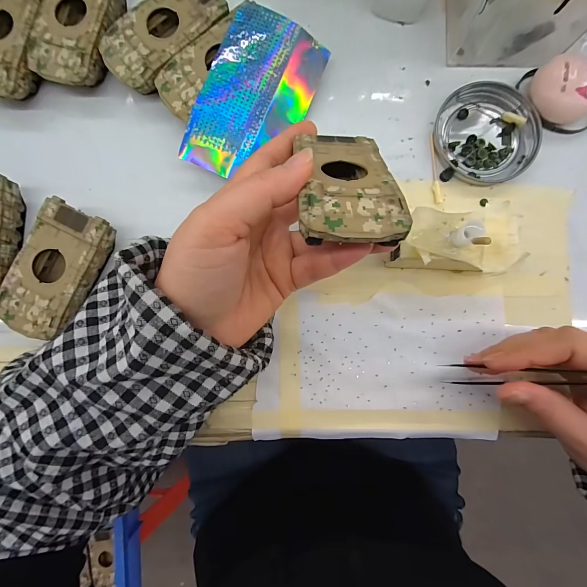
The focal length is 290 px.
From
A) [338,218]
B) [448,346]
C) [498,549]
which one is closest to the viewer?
[338,218]

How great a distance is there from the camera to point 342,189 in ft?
0.454

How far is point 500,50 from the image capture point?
0.768 feet

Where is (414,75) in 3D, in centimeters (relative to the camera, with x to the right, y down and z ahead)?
(9.9, -17.7, 24.4)

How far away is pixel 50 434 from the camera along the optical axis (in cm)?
13.7

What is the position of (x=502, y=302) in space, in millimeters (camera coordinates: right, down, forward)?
(161, 7, 223)

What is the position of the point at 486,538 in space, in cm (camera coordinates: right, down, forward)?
(60.4, 77.0, 88.4)

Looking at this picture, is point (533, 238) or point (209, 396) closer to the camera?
point (209, 396)

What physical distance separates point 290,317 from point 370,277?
7.0 cm

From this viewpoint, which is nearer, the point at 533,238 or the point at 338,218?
the point at 338,218

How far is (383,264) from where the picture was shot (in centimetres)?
22.9

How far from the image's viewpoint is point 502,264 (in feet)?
0.631

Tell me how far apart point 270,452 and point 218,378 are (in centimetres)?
30.7

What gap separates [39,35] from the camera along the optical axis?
23.3 cm

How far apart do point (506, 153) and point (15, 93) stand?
15.17 inches

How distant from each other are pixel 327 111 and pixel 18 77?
0.239 m

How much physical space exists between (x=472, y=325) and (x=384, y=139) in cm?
16.3

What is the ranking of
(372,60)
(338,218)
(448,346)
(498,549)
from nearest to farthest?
(338,218) → (448,346) → (372,60) → (498,549)

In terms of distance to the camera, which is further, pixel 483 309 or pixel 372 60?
pixel 372 60

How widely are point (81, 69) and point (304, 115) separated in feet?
0.563

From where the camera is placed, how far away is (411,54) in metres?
0.246

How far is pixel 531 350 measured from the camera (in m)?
0.166

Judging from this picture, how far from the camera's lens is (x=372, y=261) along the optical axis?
9.05 inches
